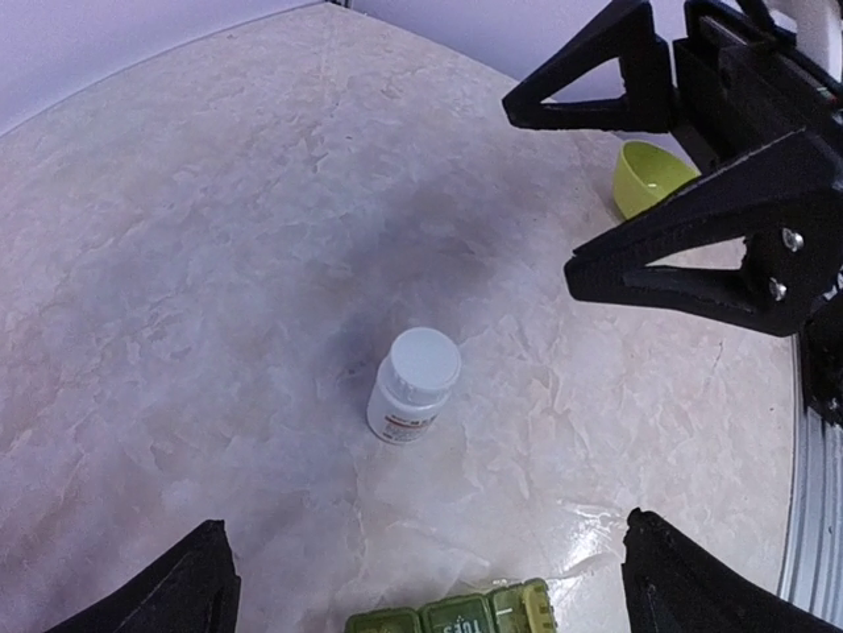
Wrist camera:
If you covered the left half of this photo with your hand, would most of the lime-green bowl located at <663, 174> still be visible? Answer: yes
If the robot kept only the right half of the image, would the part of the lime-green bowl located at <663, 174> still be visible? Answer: yes
